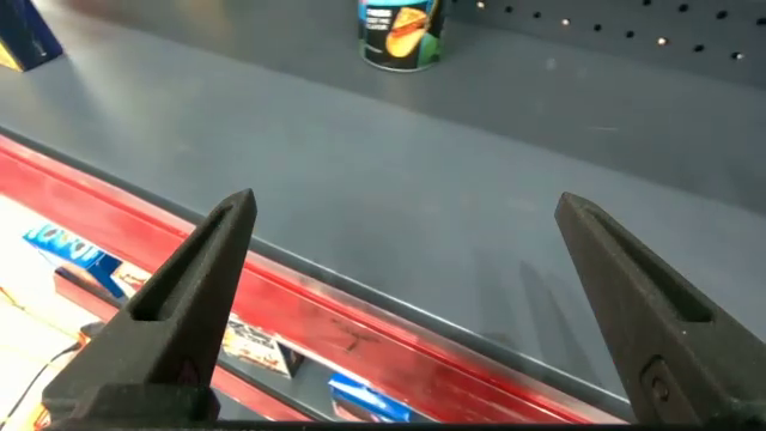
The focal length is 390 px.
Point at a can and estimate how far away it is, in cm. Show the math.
Pixel: (400, 23)
Edge pixels: (359, 35), (441, 35)
Size in the image = 441 - 359 = 82 px
Actual size ~ 5.9 cm
Distance from the camera = focal length * actual size / size in the image = 390 * 5.9 / 82 = 28.1 cm
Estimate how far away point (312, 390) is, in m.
0.498
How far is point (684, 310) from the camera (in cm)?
8.1
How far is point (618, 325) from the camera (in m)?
0.091
